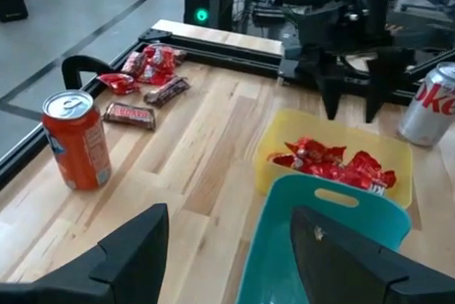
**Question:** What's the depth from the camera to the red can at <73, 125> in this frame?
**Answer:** Roughly 35.9 centimetres.

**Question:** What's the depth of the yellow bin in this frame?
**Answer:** Roughly 48.6 centimetres.

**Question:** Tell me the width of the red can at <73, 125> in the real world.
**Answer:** Roughly 6.2 centimetres.

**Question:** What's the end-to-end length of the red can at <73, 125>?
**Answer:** Roughly 12.8 centimetres.

